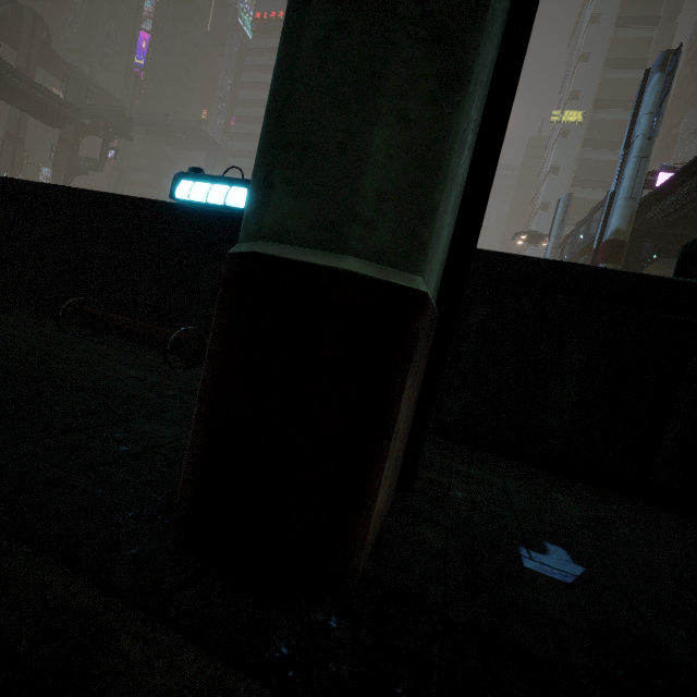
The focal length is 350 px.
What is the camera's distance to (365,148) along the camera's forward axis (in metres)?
1.10

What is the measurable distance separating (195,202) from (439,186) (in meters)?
4.40

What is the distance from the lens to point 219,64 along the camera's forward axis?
78.5 m

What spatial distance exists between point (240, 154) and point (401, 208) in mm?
74806

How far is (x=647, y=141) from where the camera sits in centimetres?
1482

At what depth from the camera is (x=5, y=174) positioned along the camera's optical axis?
163 ft

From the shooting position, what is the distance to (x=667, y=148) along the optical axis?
58.5 m

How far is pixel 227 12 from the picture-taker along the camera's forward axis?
7138 centimetres

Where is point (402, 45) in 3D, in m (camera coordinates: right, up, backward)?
(0.17, 0.93, -1.07)

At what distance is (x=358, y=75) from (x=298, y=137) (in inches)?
10.3

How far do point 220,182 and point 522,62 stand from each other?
3.75 m

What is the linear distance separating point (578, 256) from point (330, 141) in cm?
2786

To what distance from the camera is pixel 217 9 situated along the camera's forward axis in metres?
72.1

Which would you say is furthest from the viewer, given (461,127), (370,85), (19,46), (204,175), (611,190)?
(19,46)

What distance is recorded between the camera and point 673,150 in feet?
183

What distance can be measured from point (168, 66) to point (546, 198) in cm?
7933

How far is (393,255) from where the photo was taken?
3.80 feet

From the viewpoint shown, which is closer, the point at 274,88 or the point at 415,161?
the point at 415,161

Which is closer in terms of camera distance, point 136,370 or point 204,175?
point 136,370

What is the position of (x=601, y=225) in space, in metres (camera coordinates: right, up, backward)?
(11.78, 5.70, -16.22)

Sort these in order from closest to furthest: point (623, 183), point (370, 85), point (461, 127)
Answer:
1. point (370, 85)
2. point (461, 127)
3. point (623, 183)

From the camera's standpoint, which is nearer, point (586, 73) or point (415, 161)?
point (415, 161)

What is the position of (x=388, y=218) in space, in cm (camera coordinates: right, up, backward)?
(13, 42, -113)
